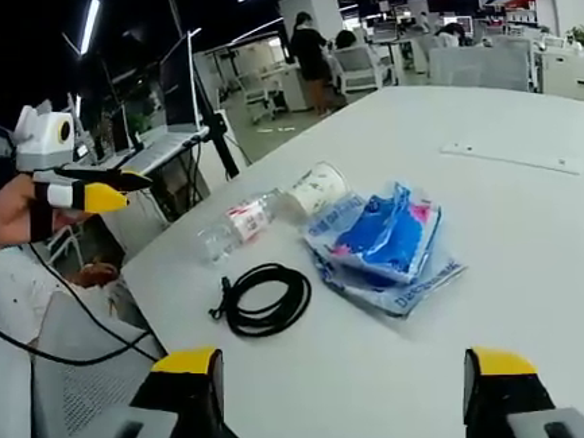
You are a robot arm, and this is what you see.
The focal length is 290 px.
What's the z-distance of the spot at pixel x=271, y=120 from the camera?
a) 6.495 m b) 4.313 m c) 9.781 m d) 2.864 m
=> b) 4.313 m
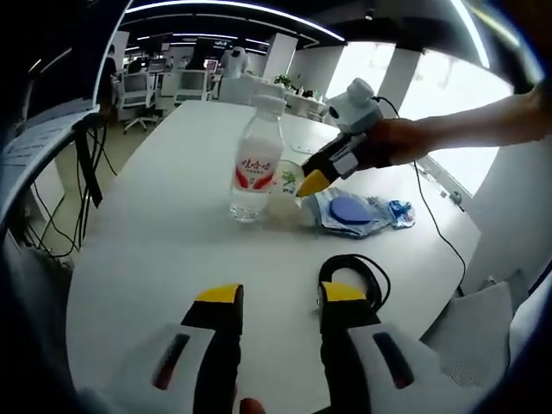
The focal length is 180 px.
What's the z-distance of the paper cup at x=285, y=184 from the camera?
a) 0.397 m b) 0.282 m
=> b) 0.282 m
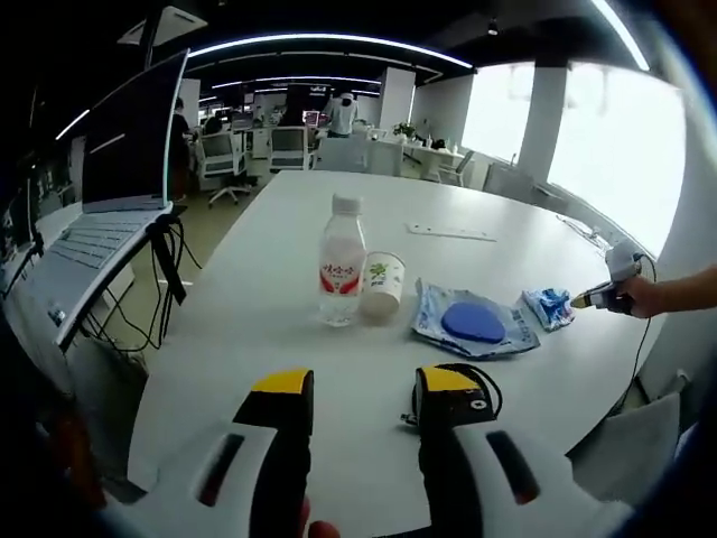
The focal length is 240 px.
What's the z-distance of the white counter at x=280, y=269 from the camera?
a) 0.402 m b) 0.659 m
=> a) 0.402 m
